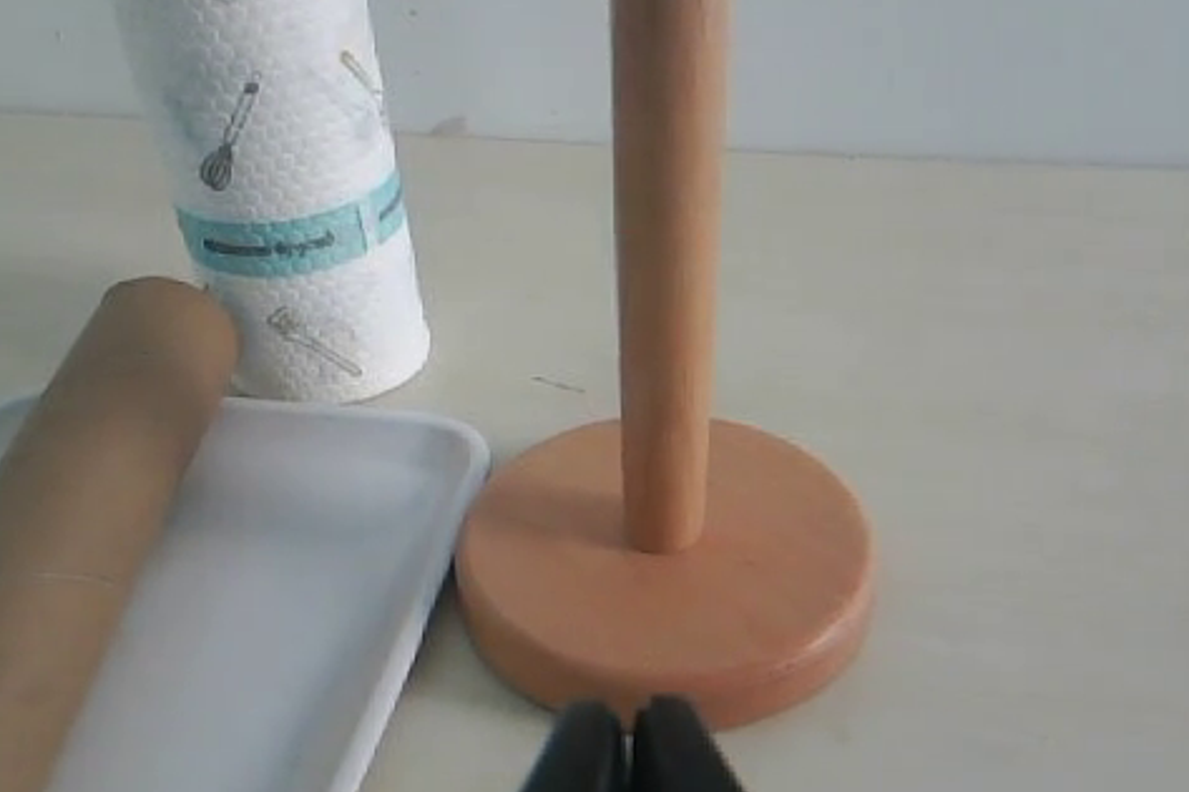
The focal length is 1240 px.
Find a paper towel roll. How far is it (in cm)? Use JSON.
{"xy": [280, 137], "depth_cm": 40.7}
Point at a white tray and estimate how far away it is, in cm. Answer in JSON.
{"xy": [265, 665], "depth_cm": 36.1}
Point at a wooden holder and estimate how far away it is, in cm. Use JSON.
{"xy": [669, 536], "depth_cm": 36.3}
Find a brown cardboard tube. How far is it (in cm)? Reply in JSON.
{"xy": [13, 597], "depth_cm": 31.8}
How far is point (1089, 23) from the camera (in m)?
0.596
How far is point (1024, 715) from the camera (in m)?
0.342
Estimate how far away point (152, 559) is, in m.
0.400
